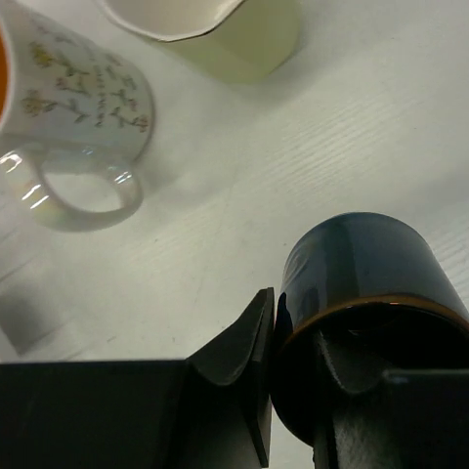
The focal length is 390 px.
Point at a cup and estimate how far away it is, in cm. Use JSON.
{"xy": [237, 39], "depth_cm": 17.5}
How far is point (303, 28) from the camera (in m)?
0.249
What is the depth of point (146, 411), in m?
0.031
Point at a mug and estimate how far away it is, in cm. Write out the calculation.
Position in the image: (63, 106)
Edge pixels: (62, 26), (62, 230)
Apparent span = 230 - 26 = 204 px
Physical span: about 10.4 cm
Distance = focal length * physical span / apparent span = 390 * 10.4 / 204 = 19.9 cm
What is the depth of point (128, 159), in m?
0.263
